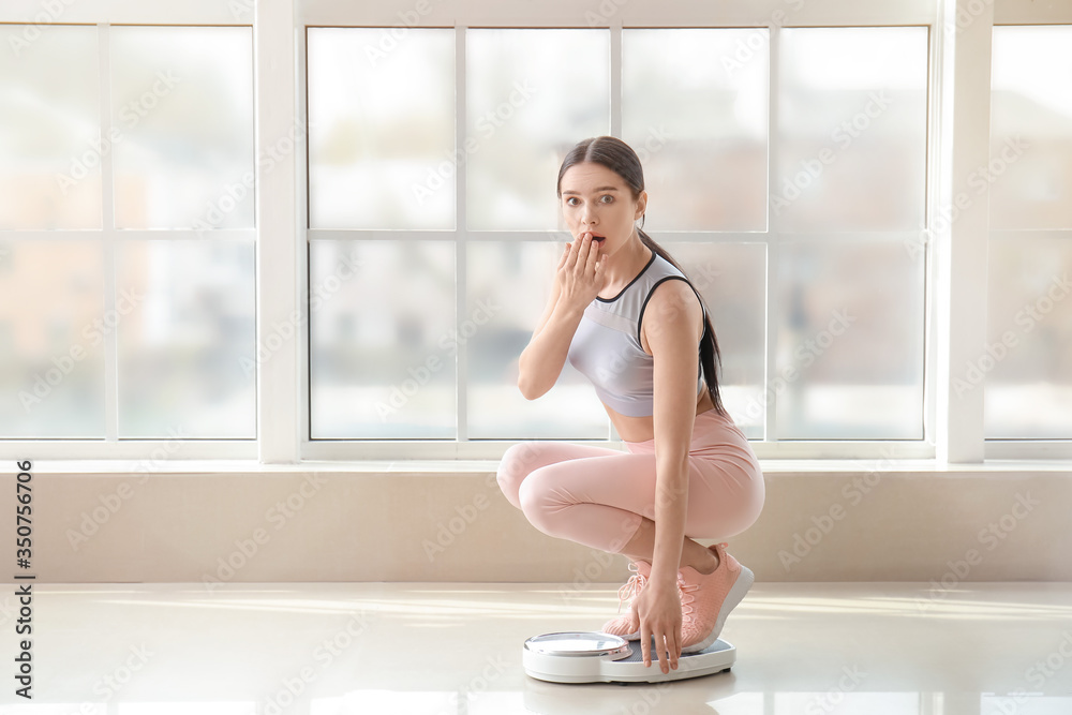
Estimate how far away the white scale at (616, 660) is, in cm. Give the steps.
Edges: (521, 657), (736, 657)
Actual size ≈ 37.5 cm
Apparent size = 736 - 521 = 215 px
Focal length ≈ 2410 px
Distance = focal length × actual size / apparent size = 2410 × 37.5 / 215 = 420.3 cm
